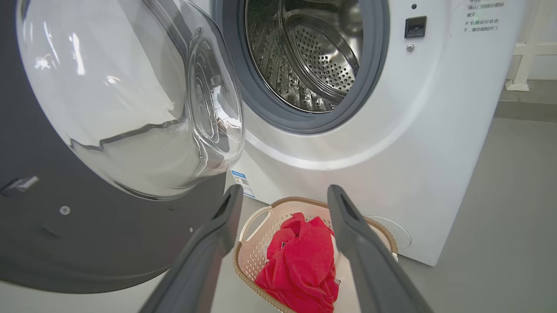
Based on this photo, what's the distance between the surface at (433, 22) and the surface at (431, 184)? I need it in centimeters. Roughly is fine.

approx. 23 centimetres

Looking at this photo, what's the depth of the surface at (370, 191)? I need it in centimeters. Roughly is fine.

approx. 41 centimetres

How far into the scene is the surface at (453, 78), counting from the camera? I need it in centimeters. Roughly is fine.

approx. 24 centimetres

Need the farther of the surface at (431, 184) and the surface at (474, 224) from the camera.

the surface at (474, 224)

Is the surface at (490, 42) in excess of 12 centimetres from the lens?

yes

Between the surface at (433, 22) and the surface at (68, 298), how much farther out is the latter? I need it in centimeters. Roughly is fine.

approx. 34 centimetres

